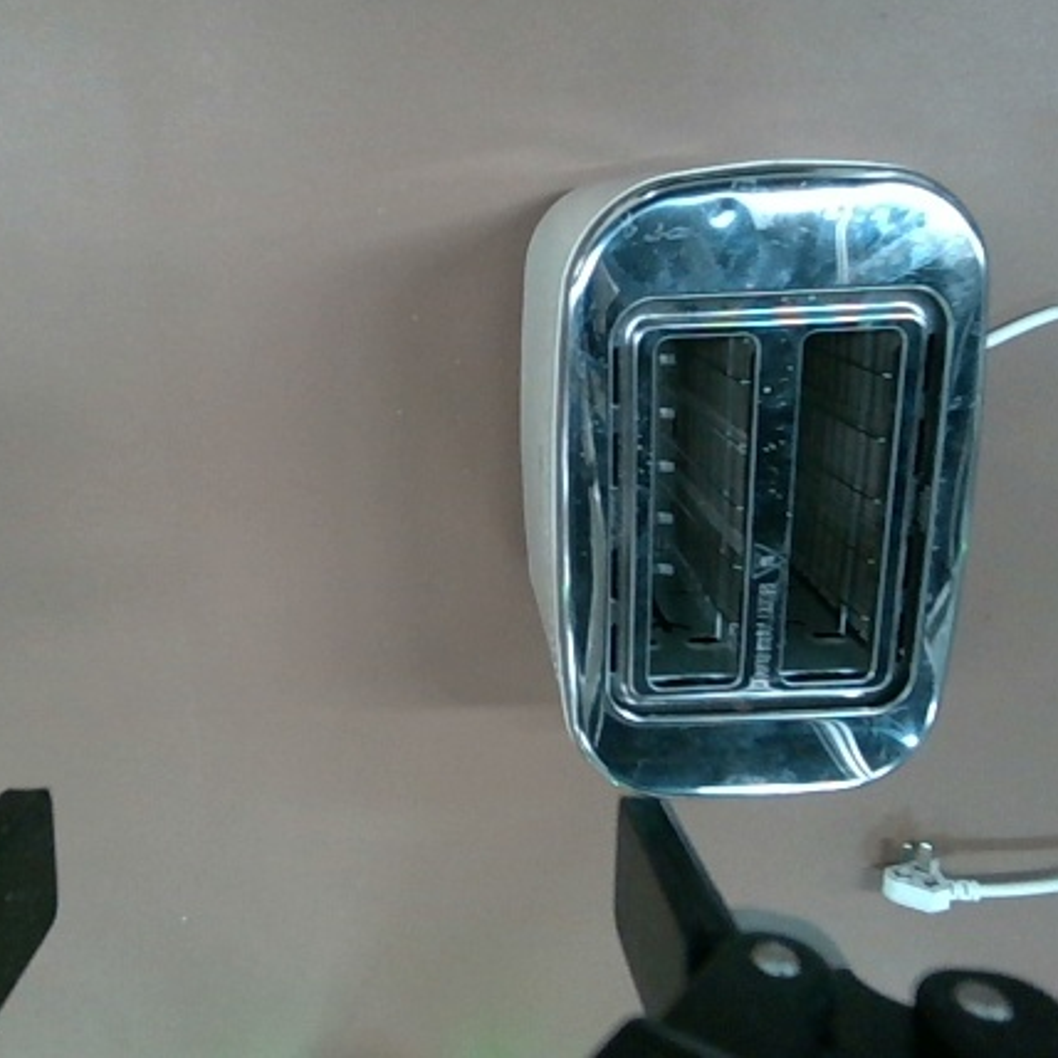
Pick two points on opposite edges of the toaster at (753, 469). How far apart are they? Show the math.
True span: about 24.6 cm
Edge pixels: (753, 164), (753, 794)
Span in pixels = 794 - 164 = 630 px
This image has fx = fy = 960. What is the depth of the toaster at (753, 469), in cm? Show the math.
Distance from the camera = focal length * true span / span in pixels = 960 * 24.6 / 630 = 37.5 cm
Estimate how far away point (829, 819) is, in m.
0.598
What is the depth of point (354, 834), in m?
0.608
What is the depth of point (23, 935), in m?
0.139
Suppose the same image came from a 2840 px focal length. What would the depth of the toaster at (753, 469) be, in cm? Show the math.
Distance from the camera = focal length * true span / span in pixels = 2840 * 24.6 / 630 = 110.9 cm
